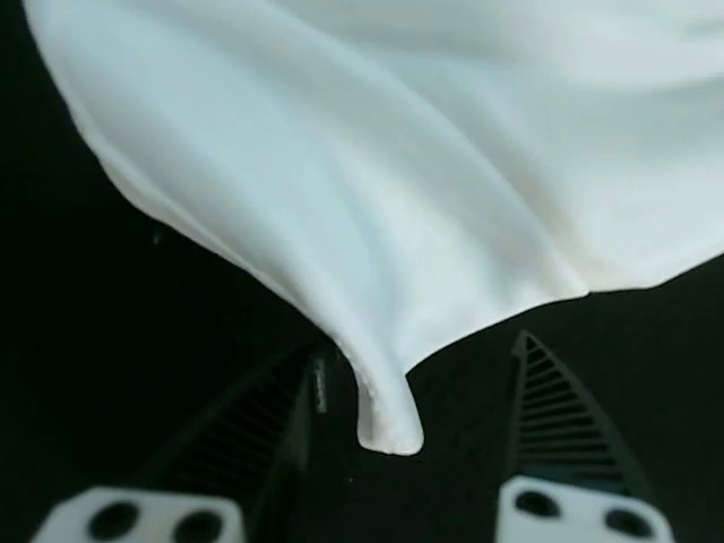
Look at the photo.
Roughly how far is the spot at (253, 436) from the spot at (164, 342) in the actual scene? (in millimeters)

50 mm.

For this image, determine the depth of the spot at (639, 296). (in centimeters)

14 cm.

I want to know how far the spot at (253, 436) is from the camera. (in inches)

4 in.

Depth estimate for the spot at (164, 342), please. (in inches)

6 in.

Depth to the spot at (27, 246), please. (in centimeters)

13 cm.

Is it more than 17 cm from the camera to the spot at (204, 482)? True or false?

False.

